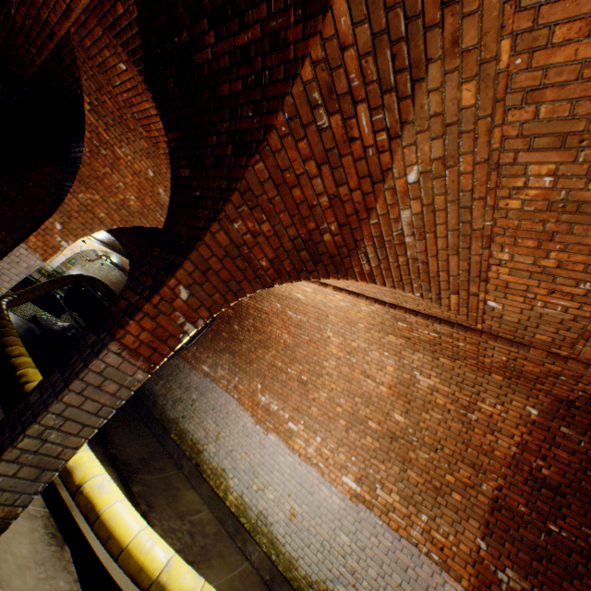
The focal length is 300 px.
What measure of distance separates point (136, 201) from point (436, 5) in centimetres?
598

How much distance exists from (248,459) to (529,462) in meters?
5.06

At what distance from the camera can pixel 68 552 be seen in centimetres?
337

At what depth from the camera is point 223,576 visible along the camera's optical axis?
187 inches

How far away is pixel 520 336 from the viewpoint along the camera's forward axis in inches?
129

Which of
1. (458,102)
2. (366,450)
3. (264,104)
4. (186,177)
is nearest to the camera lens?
(458,102)

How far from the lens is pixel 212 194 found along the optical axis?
101 inches

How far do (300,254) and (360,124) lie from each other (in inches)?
48.4

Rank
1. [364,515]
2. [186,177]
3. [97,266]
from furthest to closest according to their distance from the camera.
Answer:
[97,266], [364,515], [186,177]

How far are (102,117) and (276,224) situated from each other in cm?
436

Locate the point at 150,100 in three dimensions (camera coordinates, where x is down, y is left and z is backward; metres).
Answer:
(-2.62, 1.94, -3.96)

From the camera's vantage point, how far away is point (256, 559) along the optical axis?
17.1ft

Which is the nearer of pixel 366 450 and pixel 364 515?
pixel 364 515

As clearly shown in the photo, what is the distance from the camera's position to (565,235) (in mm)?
2178

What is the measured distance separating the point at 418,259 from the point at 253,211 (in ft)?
5.67

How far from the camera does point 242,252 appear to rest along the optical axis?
8.84 ft

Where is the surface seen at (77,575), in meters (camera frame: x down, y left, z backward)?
(3.03, 2.36, -3.19)

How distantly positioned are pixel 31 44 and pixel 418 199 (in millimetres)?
6272

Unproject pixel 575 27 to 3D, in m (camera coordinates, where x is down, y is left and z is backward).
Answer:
(-1.29, -1.35, -1.42)

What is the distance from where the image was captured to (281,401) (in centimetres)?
697

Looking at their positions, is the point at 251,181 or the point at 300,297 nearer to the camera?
the point at 251,181

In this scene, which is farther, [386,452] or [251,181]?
[386,452]

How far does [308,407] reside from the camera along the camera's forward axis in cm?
656
